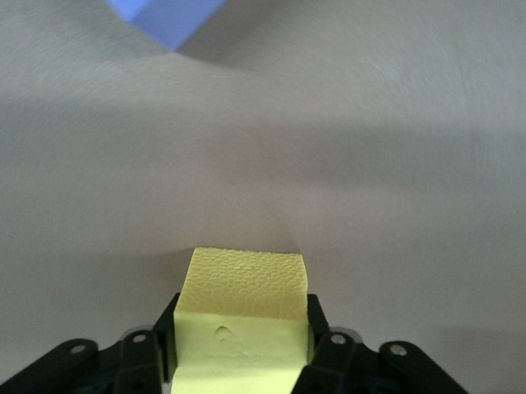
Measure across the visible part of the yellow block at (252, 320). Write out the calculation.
True span ≈ 5.6 cm
Endpoints: (173, 320), (307, 320)
Span in pixels = 307 − 173 = 134 px
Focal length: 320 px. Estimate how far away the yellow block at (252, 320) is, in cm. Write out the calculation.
Distance from the camera = focal length × true span / span in pixels = 320 × 5.6 / 134 = 13.4 cm
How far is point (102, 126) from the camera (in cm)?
15.9
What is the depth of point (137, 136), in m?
0.161
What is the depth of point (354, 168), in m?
0.170
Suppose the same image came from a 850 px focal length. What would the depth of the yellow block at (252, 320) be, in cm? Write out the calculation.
Distance from the camera = focal length × true span / span in pixels = 850 × 5.6 / 134 = 35.5 cm
